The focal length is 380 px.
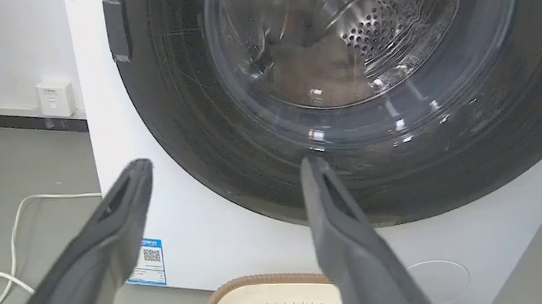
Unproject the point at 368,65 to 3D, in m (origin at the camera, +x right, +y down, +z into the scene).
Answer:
(0.113, -0.103, 0.456)

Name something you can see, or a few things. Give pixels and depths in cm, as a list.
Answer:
- washing machine door (358, 17): 42.8 cm
- white washing machine (203, 241): 56.3 cm

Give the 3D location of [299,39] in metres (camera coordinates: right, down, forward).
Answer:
(0.032, -0.131, 0.441)

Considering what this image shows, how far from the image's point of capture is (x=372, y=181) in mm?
444

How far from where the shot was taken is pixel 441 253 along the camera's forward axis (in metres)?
0.565

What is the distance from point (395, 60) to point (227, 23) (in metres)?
0.199

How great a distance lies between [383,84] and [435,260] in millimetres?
283

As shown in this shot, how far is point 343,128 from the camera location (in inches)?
18.90

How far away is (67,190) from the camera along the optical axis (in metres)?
0.866

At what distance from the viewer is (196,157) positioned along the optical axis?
0.440 metres

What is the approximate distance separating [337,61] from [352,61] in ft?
0.059

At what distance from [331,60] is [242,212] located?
236 mm

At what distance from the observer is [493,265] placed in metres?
0.577

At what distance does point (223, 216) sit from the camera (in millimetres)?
535

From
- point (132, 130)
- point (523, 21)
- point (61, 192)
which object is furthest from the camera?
point (61, 192)

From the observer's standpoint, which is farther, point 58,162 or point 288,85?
point 58,162

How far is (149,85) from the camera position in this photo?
0.396 metres

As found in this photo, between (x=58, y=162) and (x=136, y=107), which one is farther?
(x=58, y=162)
